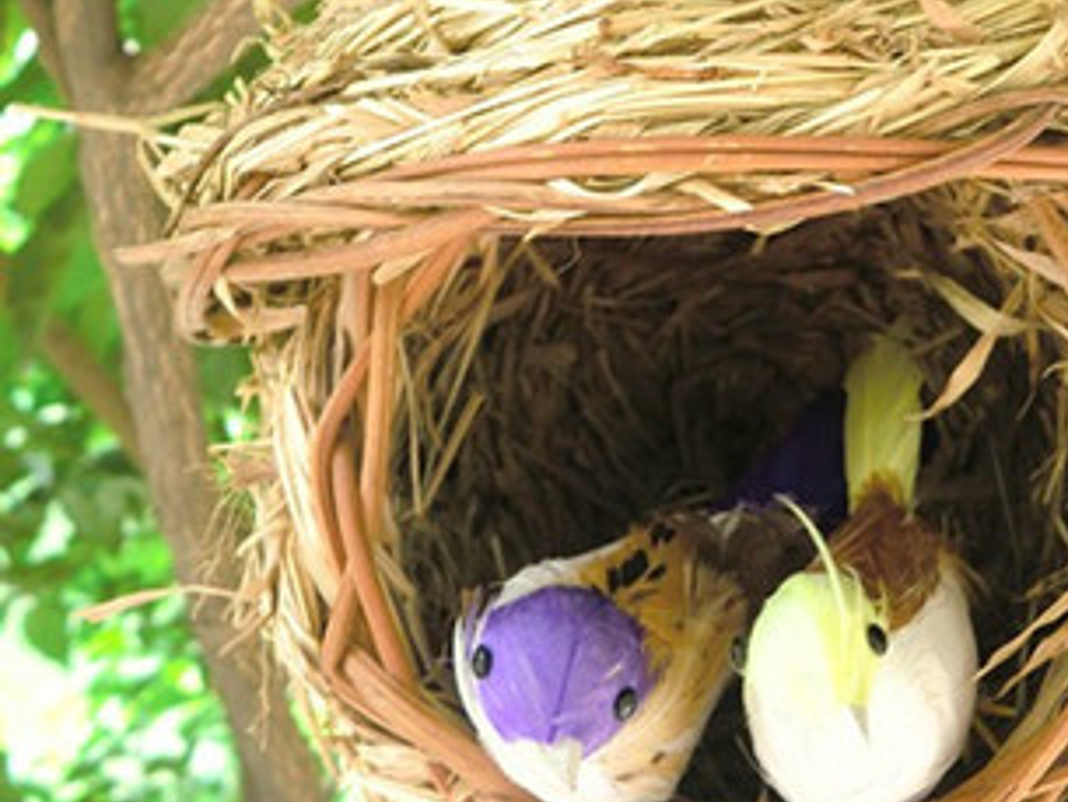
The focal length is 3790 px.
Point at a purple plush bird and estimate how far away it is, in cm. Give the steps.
Position in the image: (639, 635)
Edges: (498, 765), (842, 425)
Apparent span = sqrt((842 - 498)^2 + (765 - 425)^2) = 484 px
Actual span: about 8.1 cm
Distance = focal length * actual span / apparent span = 3790 * 8.1 / 484 = 63.4 cm
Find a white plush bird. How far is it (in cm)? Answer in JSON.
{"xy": [866, 628], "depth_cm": 61.9}
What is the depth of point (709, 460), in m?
0.814
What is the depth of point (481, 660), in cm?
62.4
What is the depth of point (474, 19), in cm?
59.5
